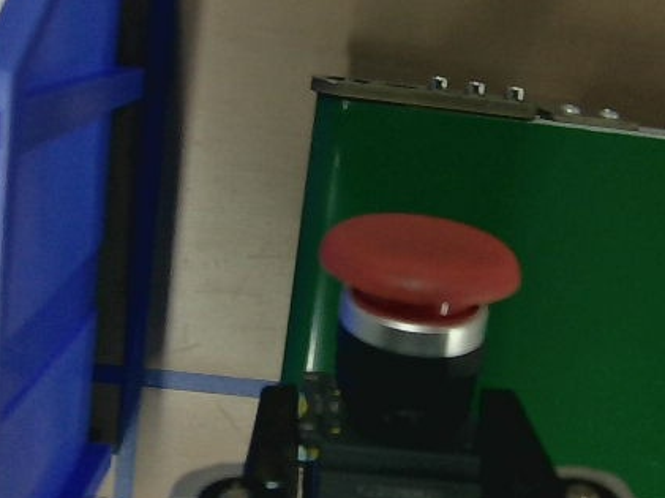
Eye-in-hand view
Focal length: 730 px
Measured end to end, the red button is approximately 4 cm.
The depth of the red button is 13 cm.
